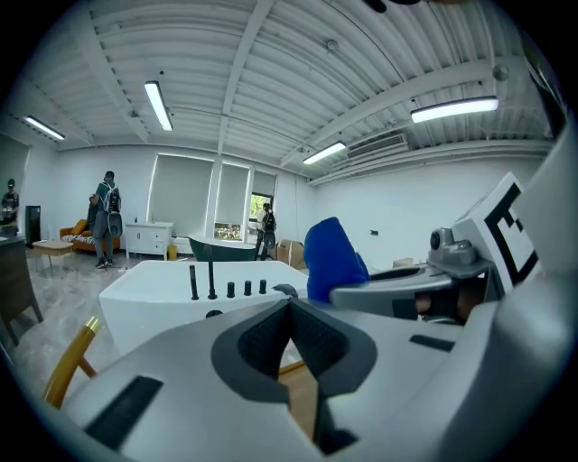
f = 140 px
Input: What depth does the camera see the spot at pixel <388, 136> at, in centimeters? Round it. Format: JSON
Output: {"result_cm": 187}
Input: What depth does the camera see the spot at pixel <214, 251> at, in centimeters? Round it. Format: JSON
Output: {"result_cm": 208}
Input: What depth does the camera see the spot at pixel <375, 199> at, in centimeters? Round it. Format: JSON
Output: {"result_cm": 300}
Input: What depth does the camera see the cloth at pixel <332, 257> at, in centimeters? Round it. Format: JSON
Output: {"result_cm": 13}
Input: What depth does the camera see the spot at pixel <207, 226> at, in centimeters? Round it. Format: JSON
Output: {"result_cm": 331}
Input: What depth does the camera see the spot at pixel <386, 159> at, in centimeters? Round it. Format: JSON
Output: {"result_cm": 223}
